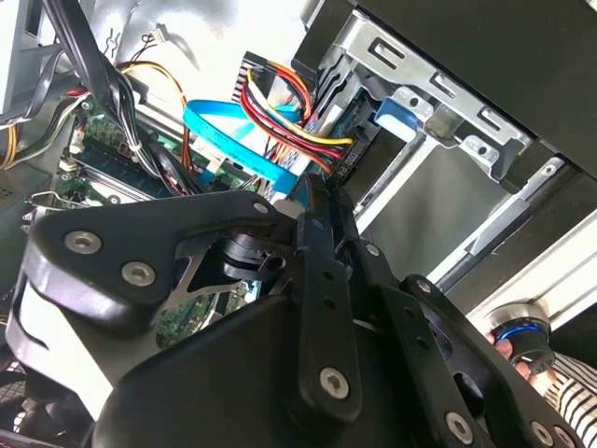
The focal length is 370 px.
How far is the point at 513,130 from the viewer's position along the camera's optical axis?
134mm

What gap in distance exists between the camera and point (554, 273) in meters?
0.385

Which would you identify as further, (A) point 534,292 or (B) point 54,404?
(A) point 534,292

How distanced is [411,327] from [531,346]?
14.93 inches

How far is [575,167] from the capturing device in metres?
0.138

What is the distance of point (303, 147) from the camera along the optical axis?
0.512 ft

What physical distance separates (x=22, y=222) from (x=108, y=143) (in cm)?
10.4

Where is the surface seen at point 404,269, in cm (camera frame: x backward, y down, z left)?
(-23.9, 3.0, -7.0)

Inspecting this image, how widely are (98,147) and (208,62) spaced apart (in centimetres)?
11.4

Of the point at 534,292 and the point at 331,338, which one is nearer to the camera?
the point at 331,338

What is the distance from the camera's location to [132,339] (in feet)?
0.221

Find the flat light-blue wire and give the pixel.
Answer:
(224, 141)

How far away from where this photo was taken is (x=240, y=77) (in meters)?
0.162

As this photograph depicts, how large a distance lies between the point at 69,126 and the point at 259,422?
12.75 inches

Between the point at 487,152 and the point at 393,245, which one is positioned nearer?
the point at 487,152

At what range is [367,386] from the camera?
7.4 centimetres

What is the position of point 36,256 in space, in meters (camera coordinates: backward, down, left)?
(-0.065, 0.006, 0.046)

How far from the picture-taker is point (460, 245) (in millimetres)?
164
